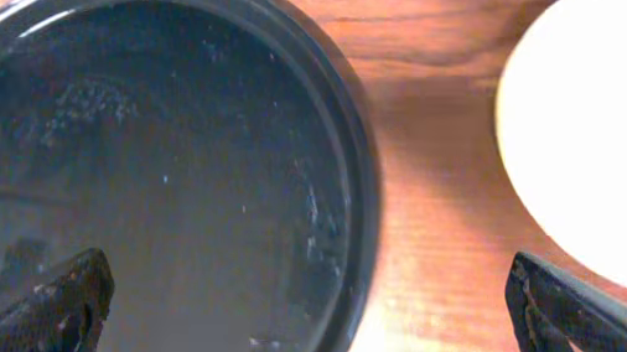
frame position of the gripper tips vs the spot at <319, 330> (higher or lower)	Higher
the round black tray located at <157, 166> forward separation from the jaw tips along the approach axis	17.4 centimeters
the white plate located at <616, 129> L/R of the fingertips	Right
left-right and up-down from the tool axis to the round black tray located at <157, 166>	Left by 10.3 centimeters / down by 6.2 centimeters
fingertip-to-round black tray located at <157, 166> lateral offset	Left by 10.3 centimeters
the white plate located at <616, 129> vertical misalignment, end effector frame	Down by 2.6 centimeters
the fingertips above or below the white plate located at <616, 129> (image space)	Below
